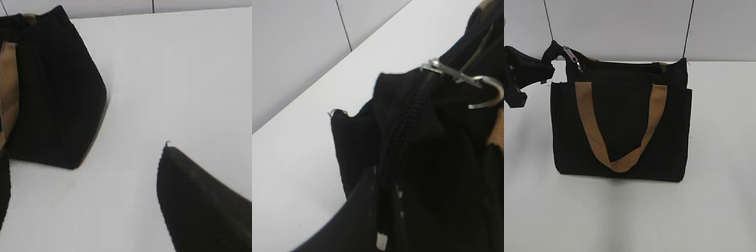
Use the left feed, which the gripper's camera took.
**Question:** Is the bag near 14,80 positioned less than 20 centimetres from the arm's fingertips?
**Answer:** nope

